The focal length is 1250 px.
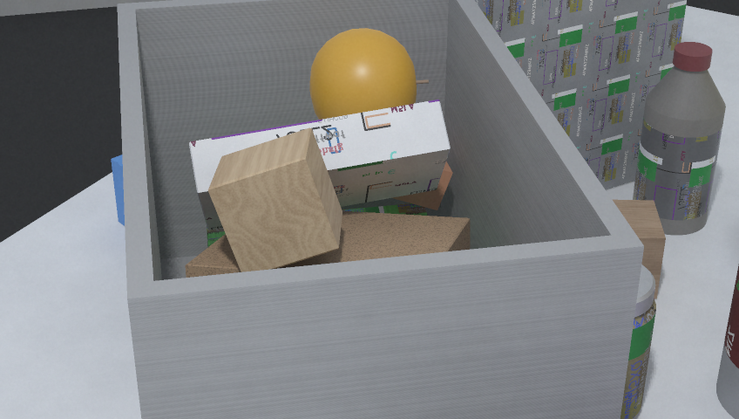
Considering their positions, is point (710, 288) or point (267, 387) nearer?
point (267, 387)

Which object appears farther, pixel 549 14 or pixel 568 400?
pixel 549 14

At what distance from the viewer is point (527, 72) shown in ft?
3.31

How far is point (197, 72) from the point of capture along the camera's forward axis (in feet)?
3.08

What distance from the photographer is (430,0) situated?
94.5 centimetres

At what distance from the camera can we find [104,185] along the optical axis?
1.13 metres

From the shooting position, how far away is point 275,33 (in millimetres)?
935

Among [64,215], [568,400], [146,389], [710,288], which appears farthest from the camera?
[64,215]

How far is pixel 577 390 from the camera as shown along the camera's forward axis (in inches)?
26.69

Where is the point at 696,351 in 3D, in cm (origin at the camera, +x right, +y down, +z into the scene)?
(24.2, 10.5, 92.1)

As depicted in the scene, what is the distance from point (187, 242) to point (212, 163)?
0.731 feet

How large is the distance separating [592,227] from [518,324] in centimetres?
7.1

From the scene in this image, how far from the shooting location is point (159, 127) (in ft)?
3.14

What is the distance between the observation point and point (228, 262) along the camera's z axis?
30.34 inches

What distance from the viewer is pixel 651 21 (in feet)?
3.46

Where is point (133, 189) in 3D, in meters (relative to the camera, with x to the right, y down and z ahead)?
(-0.129, -0.011, 0.683)

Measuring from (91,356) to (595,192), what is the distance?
1.370ft

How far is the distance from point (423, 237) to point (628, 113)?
0.35m

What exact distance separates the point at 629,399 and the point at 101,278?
0.43 metres

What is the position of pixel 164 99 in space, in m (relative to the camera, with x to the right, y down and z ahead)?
(-0.156, -0.083, 0.946)

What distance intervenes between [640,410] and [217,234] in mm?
332

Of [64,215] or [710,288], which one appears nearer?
[710,288]

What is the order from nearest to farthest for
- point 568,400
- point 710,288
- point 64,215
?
1. point 568,400
2. point 710,288
3. point 64,215
